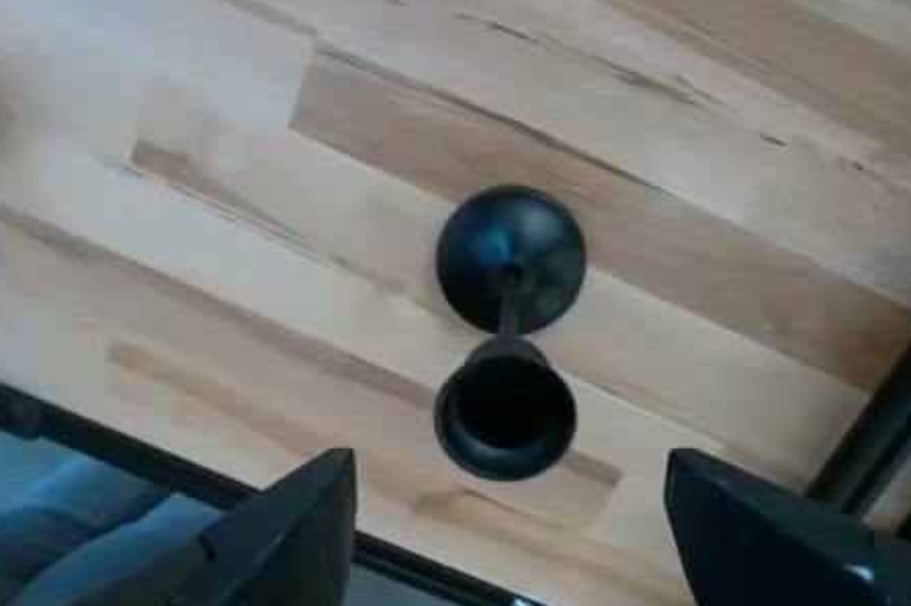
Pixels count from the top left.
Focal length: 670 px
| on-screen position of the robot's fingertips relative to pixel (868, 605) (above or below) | above |
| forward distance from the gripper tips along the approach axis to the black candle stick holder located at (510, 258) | 7.5 in |
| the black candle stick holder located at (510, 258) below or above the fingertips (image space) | above |
